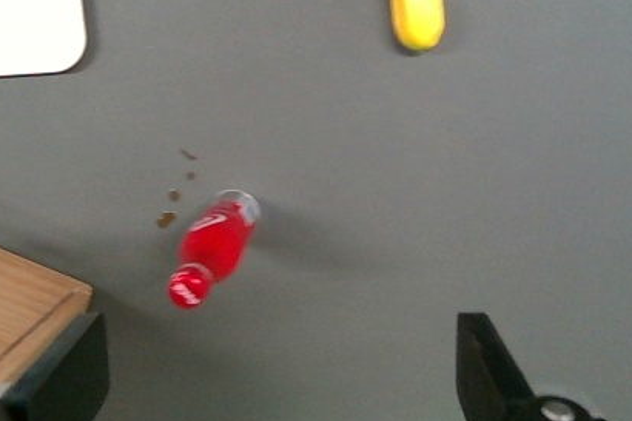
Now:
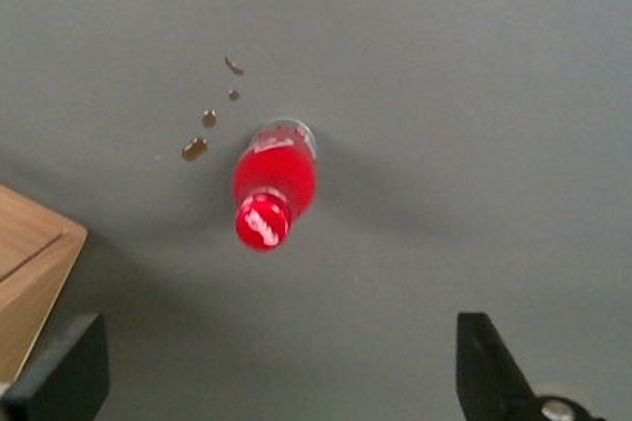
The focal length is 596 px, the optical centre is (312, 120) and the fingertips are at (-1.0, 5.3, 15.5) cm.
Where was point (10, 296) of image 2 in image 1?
[32, 347]
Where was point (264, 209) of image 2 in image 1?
[187, 280]
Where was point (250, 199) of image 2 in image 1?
[178, 273]
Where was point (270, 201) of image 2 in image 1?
[193, 273]
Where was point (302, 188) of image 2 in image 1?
[227, 255]
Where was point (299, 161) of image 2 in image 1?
[225, 234]
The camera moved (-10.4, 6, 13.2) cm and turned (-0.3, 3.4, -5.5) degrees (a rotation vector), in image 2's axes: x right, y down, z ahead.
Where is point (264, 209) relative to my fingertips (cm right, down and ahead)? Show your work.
Match in image 1: (187, 280)
Lens distortion: small
Corrected for the turn = (187, 280) rotated by (0.3, -3.4, 5.5) degrees = (135, 264)
Shift in x = 135 - 264 = -129 px
Pixels from centre = 135 - 312 = -177 px
Depth = (focal length · move right - pixels from centre · move ahead) / shift = (596 · (-10.4) - (-177) · 13.2) / (-129) = (-6198.4 - (-2336.4)) / (-129) = -3862 / (-129) = 29.9 cm
Right of the camera = (x - centre x) · depth / focal length = (264 - 312) · 29.9 / 596 = -2.4 cm
Down from the camera = (y - centre y) · depth / focal length = (209 - 120) · 29.9 / 596 = 4.5 cm
Offset = (right, down, depth) - fingertips = (-2.4, 4.5, 29.9) - (-1.0, 5.3, 15.5) = (-1.4, -0.8, 14.4) cm
Is that point where the fingertips would close? no
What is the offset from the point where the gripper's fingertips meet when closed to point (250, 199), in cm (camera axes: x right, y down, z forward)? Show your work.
Match in image 1: (178, 273)
Lens distortion: small
Corrected for the turn = (178, 273) rotated by (0.3, -3.4, 5.5) degrees = (126, 257)
Shift in x = 126 - 250 = -124 px
Pixels from centre = 126 - 312 = -186 px
Depth = (focal length · move right - pixels from centre · move ahead) / shift = (596 · (-10.4) - (-186) · 13.2) / (-124) = (-6198.4 - (-2455.2)) / (-124) = -3743.2 / (-124) = 30.2 cm
Right of the camera = (x - centre x) · depth / focal length = (250 - 312) · 30.2 / 596 = -3.1 cm
Down from the camera = (y - centre y) · depth / focal length = (199 - 120) · 30.2 / 596 = 4.0 cm
Offset = (right, down, depth) - fingertips = (-3.1, 4.0, 30.2) - (-1.0, 5.3, 15.5) = (-2.1, -1.3, 14.7) cm
Is that point where the fingertips would close? no
